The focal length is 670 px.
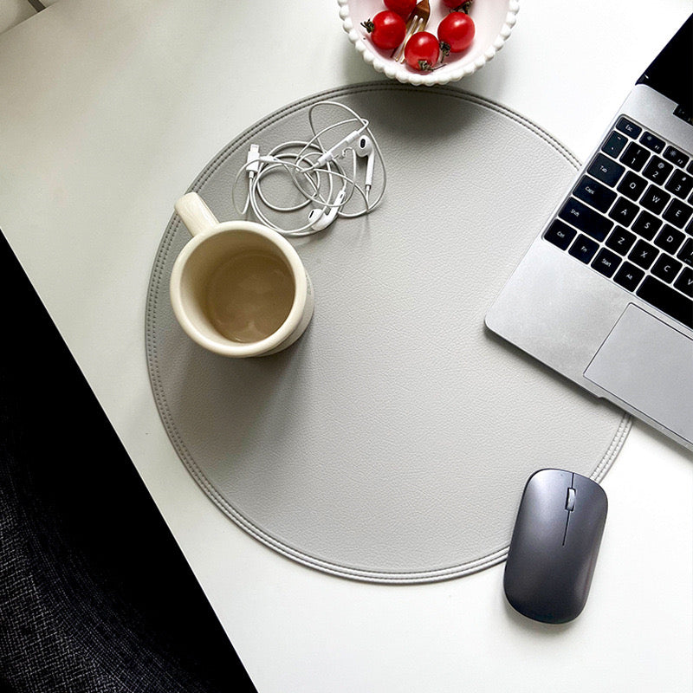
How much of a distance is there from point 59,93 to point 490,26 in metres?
0.43

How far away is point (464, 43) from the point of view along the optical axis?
63 centimetres

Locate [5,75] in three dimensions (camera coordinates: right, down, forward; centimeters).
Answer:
(-34, -27, 67)

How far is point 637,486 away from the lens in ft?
2.12

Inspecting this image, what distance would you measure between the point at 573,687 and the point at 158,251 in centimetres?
58

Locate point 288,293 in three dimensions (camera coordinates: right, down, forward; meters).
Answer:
(-0.05, -0.05, 0.61)

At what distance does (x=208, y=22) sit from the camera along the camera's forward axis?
67 centimetres

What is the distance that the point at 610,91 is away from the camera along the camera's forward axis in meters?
0.66

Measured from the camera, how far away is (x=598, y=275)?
64cm

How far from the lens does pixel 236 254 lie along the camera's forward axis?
61 centimetres

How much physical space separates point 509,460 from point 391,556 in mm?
146

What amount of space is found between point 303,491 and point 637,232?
40 cm

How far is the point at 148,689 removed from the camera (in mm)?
651

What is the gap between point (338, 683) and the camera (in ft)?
2.11

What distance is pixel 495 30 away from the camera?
0.63 m

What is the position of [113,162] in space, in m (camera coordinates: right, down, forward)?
(-0.23, -0.18, 0.67)

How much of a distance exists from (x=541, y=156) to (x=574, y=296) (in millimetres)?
142

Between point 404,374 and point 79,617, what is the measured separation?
0.39 m
